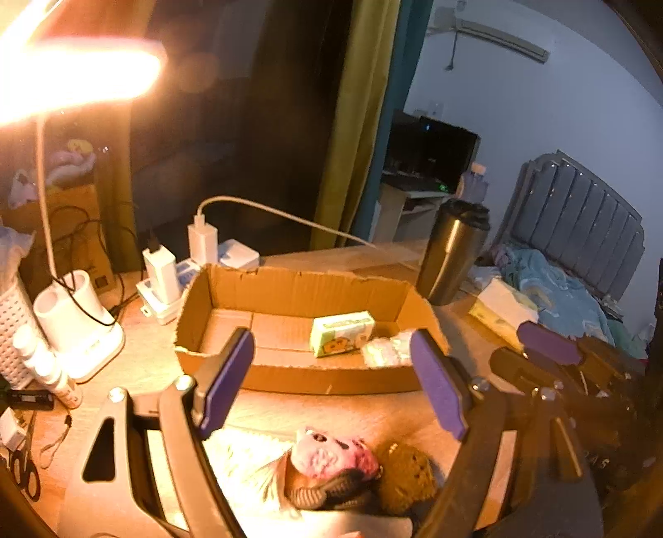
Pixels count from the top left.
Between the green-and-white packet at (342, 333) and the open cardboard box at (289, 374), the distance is 3 in.
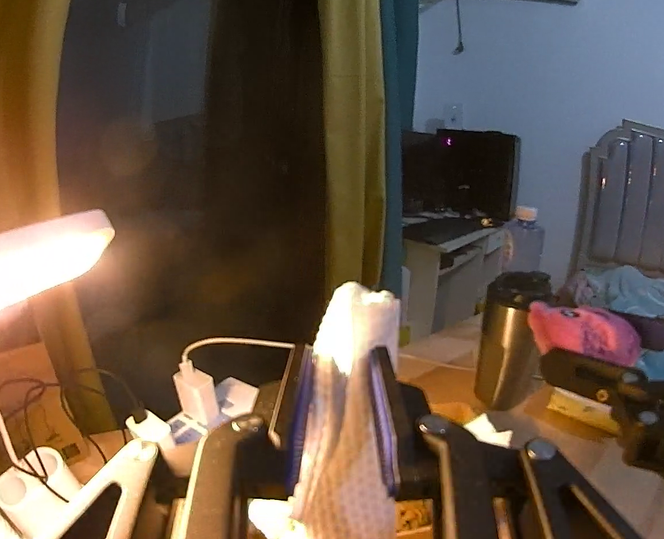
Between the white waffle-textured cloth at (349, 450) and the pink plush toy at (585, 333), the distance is 5 in.
